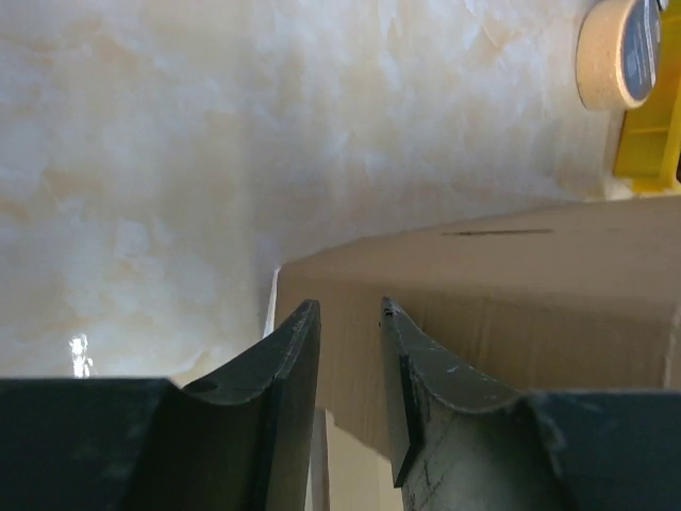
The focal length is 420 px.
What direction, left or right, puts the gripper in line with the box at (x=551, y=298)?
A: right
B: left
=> A: right
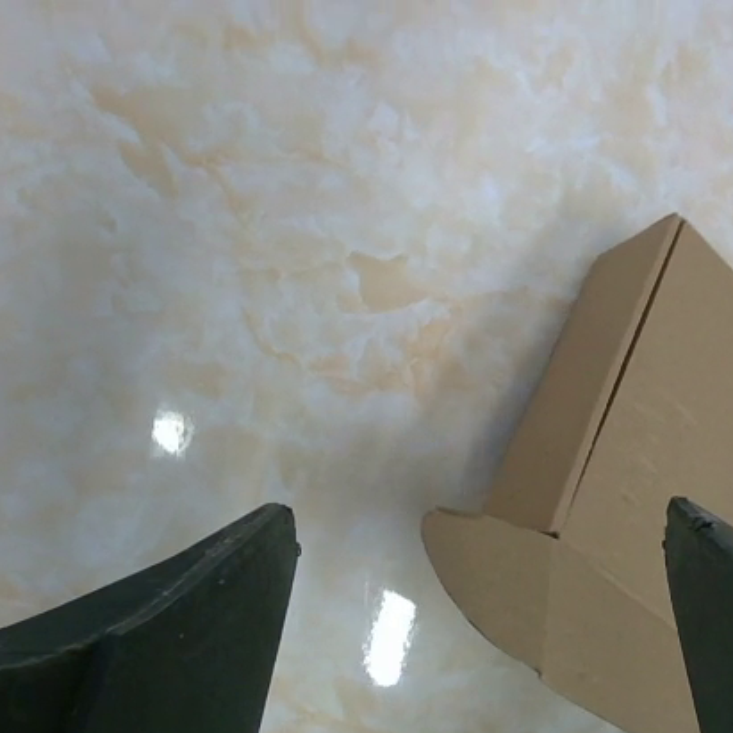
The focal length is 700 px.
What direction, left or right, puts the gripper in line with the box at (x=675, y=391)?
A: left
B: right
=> B: right
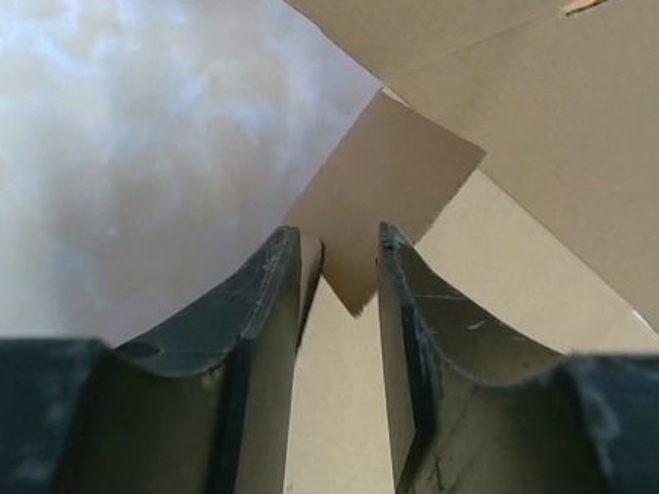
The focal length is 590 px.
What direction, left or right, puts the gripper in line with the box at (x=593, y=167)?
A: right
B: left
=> A: right
